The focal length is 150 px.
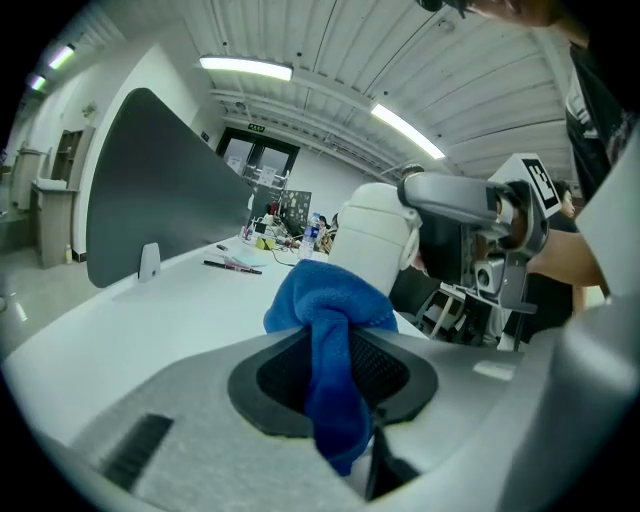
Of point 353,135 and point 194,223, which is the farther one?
point 353,135

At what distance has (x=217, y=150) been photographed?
273.3 cm

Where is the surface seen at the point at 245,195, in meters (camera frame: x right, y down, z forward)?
(-0.354, -0.259, 0.604)

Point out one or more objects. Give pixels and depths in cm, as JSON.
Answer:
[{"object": "blue cloth", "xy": [335, 329], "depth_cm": 9.8}]

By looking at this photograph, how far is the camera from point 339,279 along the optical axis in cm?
10.3

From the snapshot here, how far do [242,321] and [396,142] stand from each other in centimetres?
333.7

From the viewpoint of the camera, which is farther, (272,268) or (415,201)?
(272,268)

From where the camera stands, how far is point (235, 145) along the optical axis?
112.64 inches

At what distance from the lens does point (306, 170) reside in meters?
3.361

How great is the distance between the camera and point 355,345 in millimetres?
96

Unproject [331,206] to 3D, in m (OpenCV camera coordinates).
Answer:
(0.162, -1.181, 3.682)

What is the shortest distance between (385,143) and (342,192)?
1547mm

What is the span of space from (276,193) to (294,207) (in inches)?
102.43

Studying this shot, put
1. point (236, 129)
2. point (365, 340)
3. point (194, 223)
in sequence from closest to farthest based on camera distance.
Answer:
point (365, 340) < point (194, 223) < point (236, 129)

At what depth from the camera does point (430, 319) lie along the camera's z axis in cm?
229.7

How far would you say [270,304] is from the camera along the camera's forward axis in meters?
0.264

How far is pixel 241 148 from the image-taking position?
292.3 cm

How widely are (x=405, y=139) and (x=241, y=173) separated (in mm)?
3526
